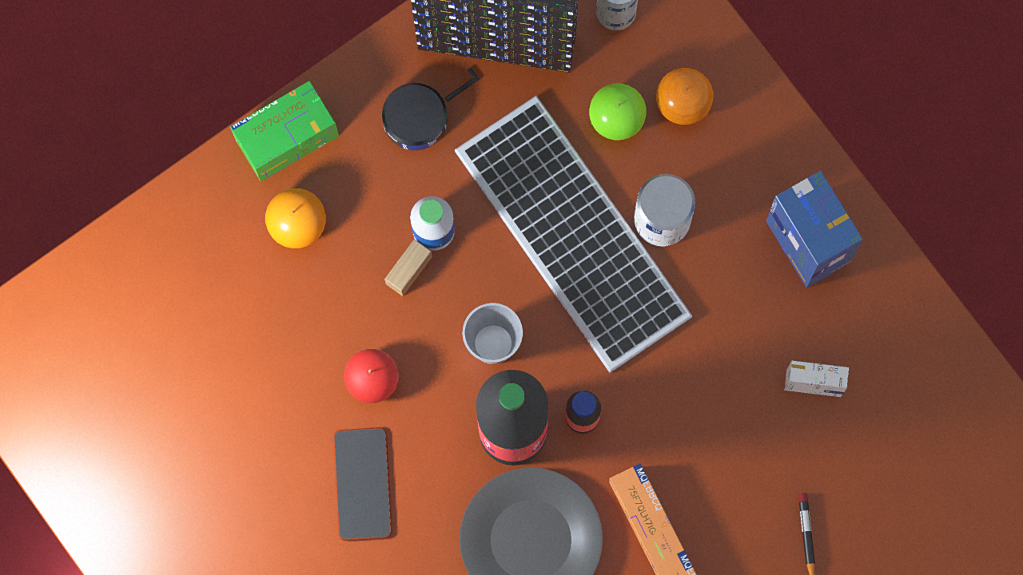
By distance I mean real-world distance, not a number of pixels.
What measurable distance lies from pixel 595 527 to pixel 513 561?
0.376 feet

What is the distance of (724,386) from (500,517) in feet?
1.105

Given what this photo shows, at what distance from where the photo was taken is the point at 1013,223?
4783 millimetres

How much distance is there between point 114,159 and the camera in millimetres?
4812

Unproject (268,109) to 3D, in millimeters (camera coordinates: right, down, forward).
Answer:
(-314, -230, 3874)

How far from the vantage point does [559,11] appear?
368.0cm

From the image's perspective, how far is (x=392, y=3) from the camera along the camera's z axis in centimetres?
485.7

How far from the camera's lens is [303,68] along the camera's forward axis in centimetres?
483.8

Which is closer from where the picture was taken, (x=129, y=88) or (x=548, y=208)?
(x=548, y=208)

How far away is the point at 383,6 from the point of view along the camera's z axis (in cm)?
485.6

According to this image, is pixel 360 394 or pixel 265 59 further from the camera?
pixel 265 59

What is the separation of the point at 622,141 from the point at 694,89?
0.125 metres

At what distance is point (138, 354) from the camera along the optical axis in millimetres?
3892

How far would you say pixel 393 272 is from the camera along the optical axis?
387.1cm

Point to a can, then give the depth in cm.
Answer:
(664, 209), 381.1 cm

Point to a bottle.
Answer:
(432, 223)

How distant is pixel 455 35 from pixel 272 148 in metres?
0.277

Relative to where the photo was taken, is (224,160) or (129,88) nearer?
(224,160)

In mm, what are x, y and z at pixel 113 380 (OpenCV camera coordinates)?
(-516, 121, 3886)
